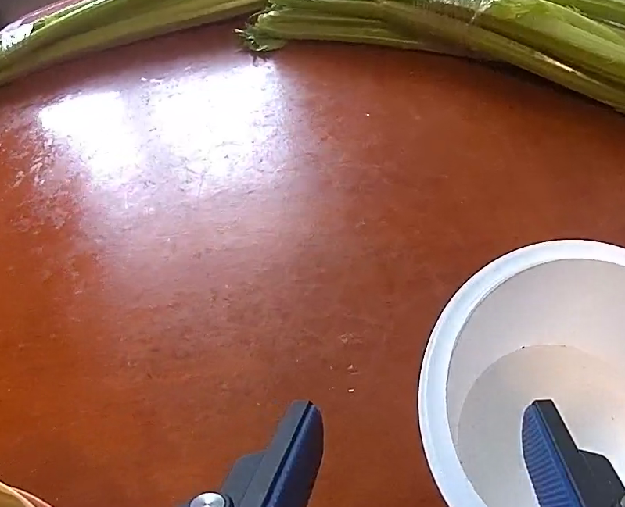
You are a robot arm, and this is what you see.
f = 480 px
<question>Along the viewing direction, how far away is the spot at (450, 81)? [cm] No need to be exact.</question>
<answer>About 29 cm</answer>
<question>How far apart, point to point, are the spot at (370, 190) and the spot at (450, 81)? [cm] No need to be exact.</question>
<answer>About 11 cm</answer>
<question>Depth estimate for the spot at (561, 121), please. [cm] No need to be exact.</question>
<answer>About 26 cm</answer>
<question>Give the depth of the spot at (54, 212) relative to the camera. [cm] No need to be exact.</question>
<answer>About 25 cm</answer>
<question>What's the as-the-crow-flies distance from the spot at (54, 212) to the spot at (561, 121)? [cm] No need to be exact.</question>
<answer>About 31 cm</answer>
<question>What is the depth value of the spot at (197, 170)? [cm] No need to be exact.</question>
<answer>About 26 cm</answer>
<question>Estimate, in the real 3D scene, the distance from the spot at (252, 163) to the spot at (197, 170). [cm] No need to be exact.</question>
<answer>About 3 cm</answer>
